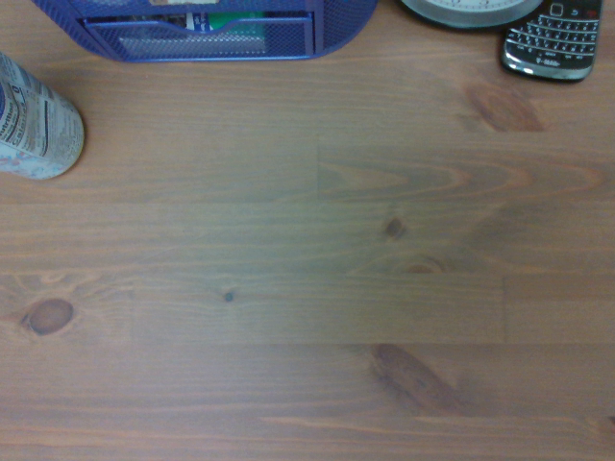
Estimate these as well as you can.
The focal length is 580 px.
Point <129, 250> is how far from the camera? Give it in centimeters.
37.3 centimeters
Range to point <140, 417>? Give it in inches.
14.5 inches
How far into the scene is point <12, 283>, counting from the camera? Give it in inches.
14.7 inches
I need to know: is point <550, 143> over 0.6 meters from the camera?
no
